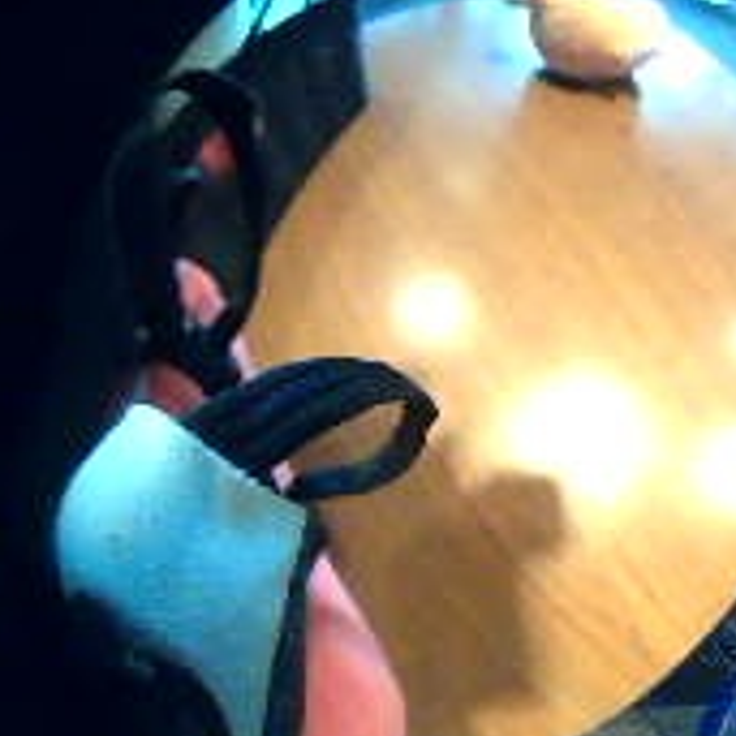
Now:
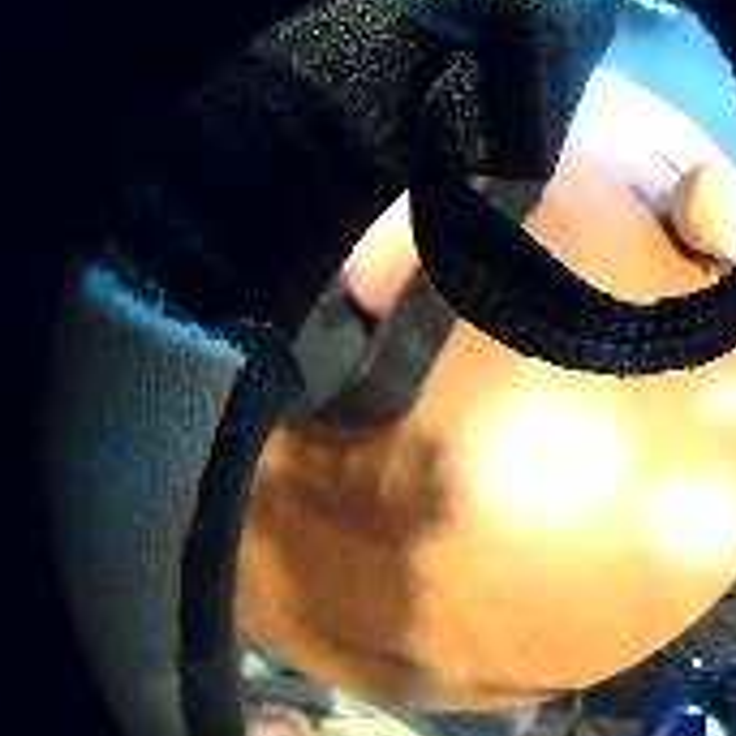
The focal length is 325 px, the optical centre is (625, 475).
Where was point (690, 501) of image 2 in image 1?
[643, 400]
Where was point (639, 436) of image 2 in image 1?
[510, 301]
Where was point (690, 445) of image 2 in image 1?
[623, 300]
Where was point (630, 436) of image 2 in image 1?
[493, 304]
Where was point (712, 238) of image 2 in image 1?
[593, 49]
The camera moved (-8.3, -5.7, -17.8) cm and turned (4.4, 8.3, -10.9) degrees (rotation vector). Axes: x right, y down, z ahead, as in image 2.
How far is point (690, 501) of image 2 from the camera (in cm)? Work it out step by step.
In image 1: (643, 400)
Lens distortion: small
With the camera's turn undone = (643, 400) rotated by (-4.4, -8.3, 10.9) degrees = (608, 426)
Parallax in x = 608 - 690 = -82 px
Pixels from centre = 608 - 625 = -17 px
Depth = (focal length * move right - pixels from centre * move ahead) / parallax = (325 * (-8.3) - (-17) * (-17.8)) / (-82) = (-2697.5 - 302.6) / (-82) = -3000.1 / (-82) = 36.6 cm
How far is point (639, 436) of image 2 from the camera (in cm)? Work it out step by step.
In image 1: (510, 301)
Lens distortion: too large to triangulate
Estimated depth ≈ 33.7 cm
